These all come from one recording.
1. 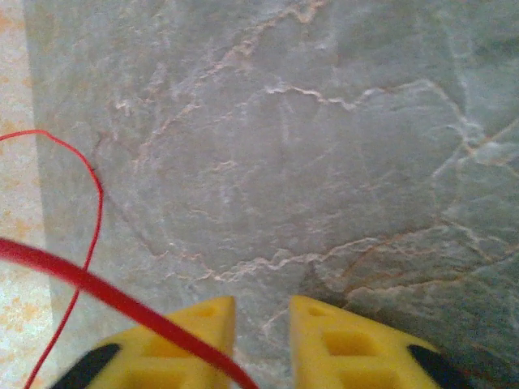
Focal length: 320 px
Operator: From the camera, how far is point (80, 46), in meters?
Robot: ~0.224 metres
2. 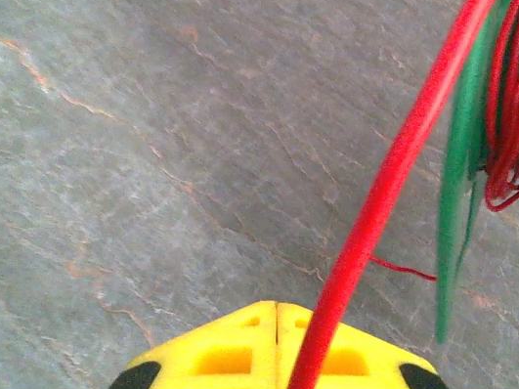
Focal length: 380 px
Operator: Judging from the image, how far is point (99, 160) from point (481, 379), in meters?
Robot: ~0.350 metres
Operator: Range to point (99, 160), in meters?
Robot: ~0.312 metres
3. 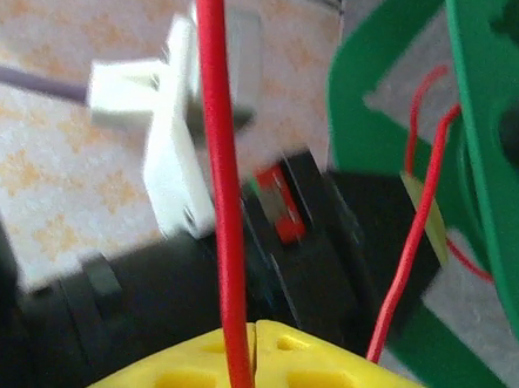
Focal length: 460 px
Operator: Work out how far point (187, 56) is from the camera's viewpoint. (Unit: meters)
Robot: ~0.148 metres
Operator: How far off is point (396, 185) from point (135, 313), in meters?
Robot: ~0.096 metres
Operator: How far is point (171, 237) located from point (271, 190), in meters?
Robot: ~0.036 metres
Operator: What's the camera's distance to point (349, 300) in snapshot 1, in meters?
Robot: ~0.083 metres
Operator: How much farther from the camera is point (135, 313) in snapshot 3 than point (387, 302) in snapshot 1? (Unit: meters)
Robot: 0.043 metres
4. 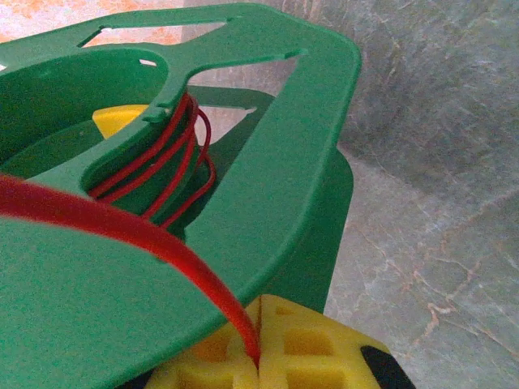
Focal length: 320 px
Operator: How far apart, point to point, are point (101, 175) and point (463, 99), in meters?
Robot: ~0.122 metres
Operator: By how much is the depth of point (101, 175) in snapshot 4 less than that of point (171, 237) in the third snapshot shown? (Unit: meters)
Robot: 0.044 metres
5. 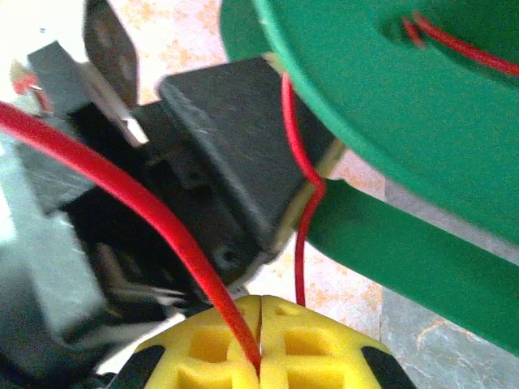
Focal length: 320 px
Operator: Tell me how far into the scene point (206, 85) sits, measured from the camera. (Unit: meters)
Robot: ~0.094 metres
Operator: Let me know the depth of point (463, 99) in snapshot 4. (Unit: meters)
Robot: ~0.110 metres
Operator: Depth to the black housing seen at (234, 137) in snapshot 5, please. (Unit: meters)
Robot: ~0.087 metres
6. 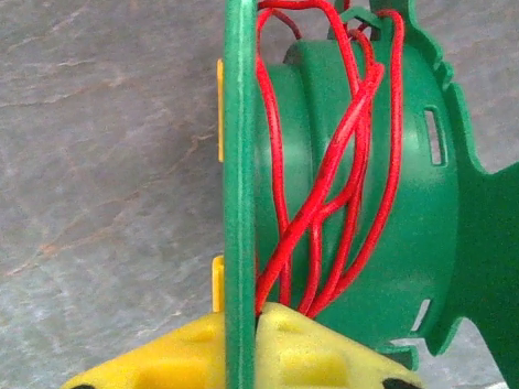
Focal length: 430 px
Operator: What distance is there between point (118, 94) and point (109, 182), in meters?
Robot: ~0.061 metres
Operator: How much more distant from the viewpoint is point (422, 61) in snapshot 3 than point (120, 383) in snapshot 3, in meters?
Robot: ~0.466 metres
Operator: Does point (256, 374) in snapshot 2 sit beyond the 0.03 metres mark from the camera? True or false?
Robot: True
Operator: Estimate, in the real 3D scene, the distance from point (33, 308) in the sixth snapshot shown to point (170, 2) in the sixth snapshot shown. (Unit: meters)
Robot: ~0.228 metres
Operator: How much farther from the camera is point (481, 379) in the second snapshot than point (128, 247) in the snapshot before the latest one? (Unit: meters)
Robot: 0.220 metres
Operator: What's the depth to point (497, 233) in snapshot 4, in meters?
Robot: ~0.107 metres
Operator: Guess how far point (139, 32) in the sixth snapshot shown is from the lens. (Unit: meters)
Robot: ~0.295 metres
